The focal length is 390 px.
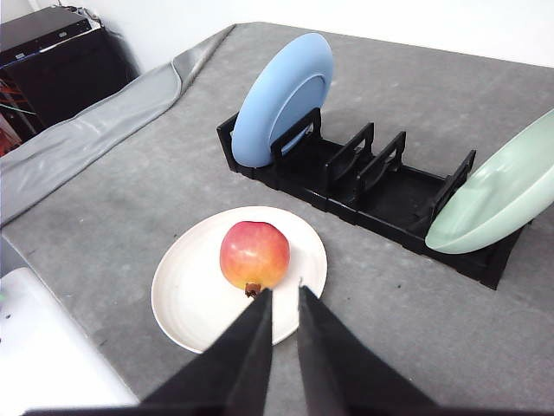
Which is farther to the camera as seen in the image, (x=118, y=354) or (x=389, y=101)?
(x=389, y=101)

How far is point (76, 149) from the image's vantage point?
2.445 ft

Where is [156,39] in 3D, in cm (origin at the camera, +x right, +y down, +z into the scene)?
(-48.7, -63.6, 149.6)

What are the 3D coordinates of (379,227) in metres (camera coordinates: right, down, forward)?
(0.116, 0.025, 0.476)

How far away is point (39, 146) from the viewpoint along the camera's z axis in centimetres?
77.3

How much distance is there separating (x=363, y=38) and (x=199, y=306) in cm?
72.1

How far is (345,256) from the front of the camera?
467 mm

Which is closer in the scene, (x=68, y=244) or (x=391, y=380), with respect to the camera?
(x=391, y=380)

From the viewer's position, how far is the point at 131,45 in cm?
165.1

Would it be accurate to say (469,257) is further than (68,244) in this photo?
No

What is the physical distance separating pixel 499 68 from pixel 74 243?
0.763 m

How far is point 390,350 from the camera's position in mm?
379

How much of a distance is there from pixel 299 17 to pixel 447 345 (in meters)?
0.868

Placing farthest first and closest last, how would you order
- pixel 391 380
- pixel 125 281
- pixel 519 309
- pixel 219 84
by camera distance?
pixel 219 84
pixel 125 281
pixel 519 309
pixel 391 380

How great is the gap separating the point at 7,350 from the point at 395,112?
64.2 centimetres

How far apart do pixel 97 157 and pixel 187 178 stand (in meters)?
0.207

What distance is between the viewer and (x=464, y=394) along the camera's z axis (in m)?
0.342

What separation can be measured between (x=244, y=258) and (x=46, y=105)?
158.0 centimetres

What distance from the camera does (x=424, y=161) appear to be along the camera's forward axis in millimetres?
566

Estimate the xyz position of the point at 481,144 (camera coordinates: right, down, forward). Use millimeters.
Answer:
(287, -91, 572)

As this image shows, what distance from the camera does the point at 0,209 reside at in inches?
25.40

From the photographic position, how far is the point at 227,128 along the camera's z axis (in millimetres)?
579

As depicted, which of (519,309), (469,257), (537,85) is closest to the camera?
(519,309)
